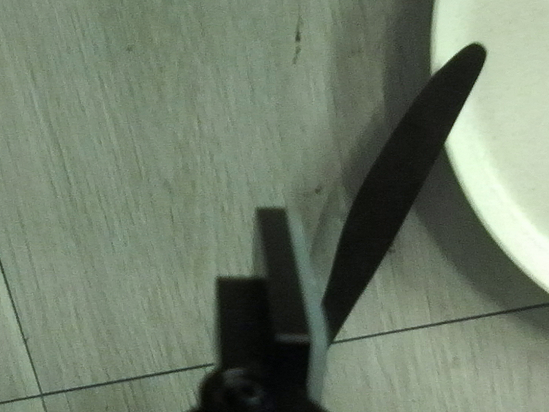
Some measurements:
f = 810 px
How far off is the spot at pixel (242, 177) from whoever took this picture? 36.1 centimetres.
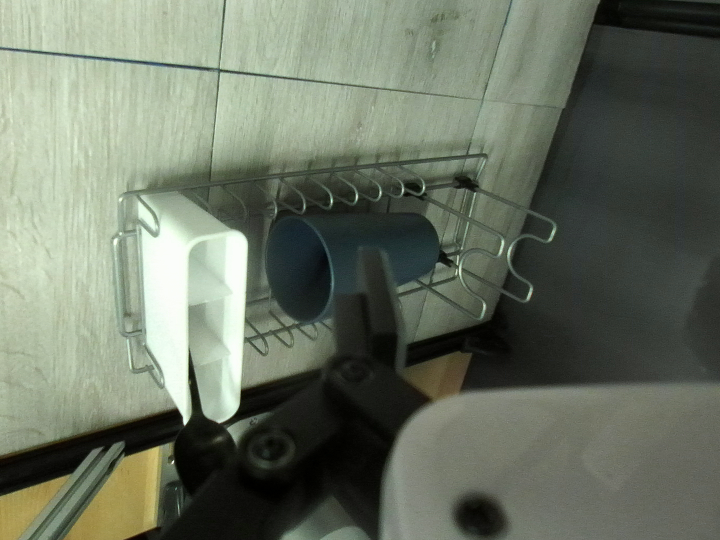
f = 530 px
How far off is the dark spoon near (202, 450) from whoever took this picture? 35.4 centimetres.
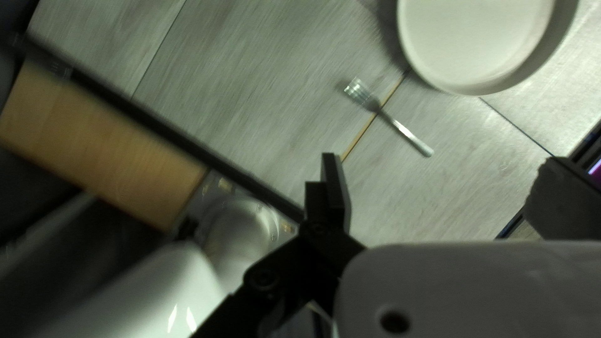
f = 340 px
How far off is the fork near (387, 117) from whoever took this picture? 51.8 centimetres.
